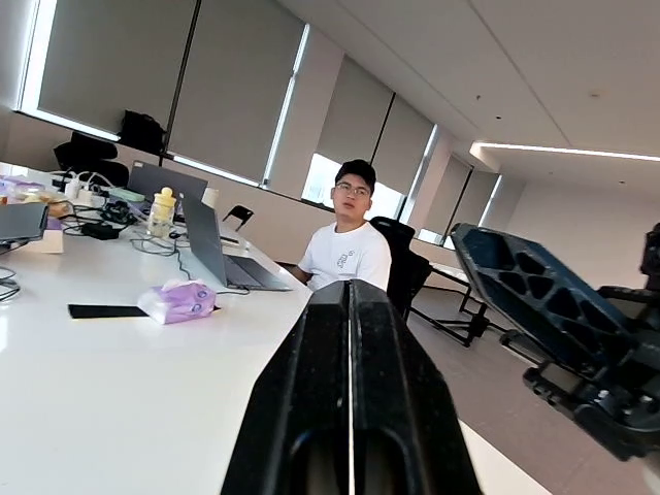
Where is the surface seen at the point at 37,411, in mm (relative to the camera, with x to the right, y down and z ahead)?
(-360, 171, 367)

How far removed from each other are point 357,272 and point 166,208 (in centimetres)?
76.6

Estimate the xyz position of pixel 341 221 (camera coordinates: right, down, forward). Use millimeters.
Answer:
(2, -203, 1369)

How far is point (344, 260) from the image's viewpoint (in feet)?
4.415

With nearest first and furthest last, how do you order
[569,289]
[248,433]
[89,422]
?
[248,433] < [569,289] < [89,422]

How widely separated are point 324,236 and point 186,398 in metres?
1.073

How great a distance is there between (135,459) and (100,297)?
42.5 cm

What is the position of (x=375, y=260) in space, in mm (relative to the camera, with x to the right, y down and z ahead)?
(143, -29, 1290)

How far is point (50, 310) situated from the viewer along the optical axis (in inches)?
21.80

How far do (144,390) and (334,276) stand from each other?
95.6 cm

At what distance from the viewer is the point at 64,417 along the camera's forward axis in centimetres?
37.3

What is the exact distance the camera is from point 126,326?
1.924 feet

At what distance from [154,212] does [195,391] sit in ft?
2.968

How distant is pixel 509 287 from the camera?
4.84 inches

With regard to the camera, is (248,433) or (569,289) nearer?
(248,433)

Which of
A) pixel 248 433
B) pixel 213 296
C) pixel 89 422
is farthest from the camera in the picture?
pixel 213 296

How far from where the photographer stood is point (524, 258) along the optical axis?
0.124m

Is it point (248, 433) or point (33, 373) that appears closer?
point (248, 433)

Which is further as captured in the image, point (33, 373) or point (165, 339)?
point (165, 339)

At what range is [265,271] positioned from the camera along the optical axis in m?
1.187

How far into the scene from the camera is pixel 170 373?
1.668ft

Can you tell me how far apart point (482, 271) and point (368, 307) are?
0.234 feet

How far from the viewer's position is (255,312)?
833 mm
